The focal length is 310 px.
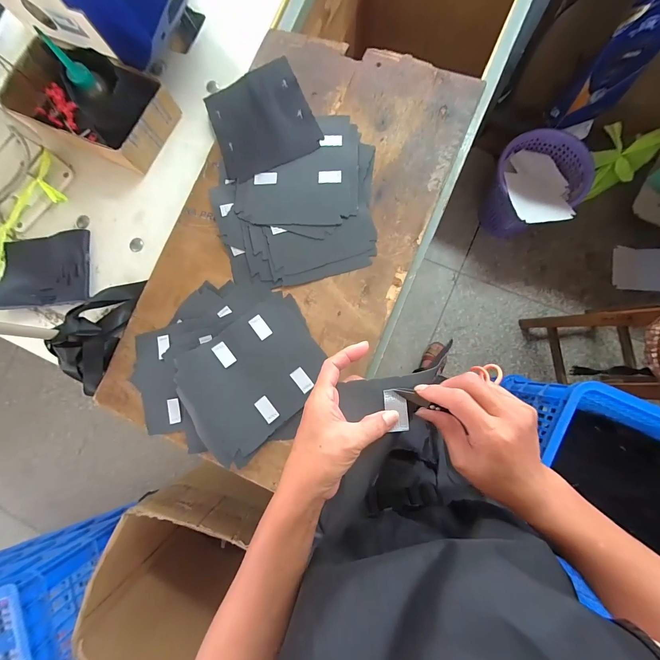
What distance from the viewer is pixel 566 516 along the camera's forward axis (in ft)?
0.767

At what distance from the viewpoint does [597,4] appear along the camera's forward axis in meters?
0.929

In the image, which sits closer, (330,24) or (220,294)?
(220,294)

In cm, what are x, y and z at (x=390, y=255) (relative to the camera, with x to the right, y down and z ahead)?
(9.6, -11.9, 48.6)

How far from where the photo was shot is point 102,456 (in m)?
1.402

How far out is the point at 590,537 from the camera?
232 mm

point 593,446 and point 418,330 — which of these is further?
point 418,330

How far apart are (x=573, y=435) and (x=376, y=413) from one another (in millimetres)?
931

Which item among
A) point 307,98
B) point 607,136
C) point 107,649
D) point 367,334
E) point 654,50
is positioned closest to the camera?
point 367,334

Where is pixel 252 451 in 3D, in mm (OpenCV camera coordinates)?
(-113, 176, 444)

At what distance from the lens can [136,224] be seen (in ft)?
1.759

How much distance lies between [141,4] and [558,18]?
1280 millimetres

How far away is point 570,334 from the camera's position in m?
1.222

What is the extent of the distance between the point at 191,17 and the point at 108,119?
28.3 centimetres

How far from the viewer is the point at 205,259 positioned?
511 mm

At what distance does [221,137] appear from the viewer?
1.756 feet

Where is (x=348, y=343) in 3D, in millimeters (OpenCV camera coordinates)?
(30, 21, 476)

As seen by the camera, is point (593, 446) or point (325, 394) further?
point (593, 446)

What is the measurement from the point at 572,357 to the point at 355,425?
136.7 centimetres

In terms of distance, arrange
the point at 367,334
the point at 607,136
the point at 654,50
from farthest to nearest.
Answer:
the point at 607,136, the point at 654,50, the point at 367,334

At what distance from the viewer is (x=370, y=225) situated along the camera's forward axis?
488 millimetres

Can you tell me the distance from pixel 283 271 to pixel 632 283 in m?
1.453

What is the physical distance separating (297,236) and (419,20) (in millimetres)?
895
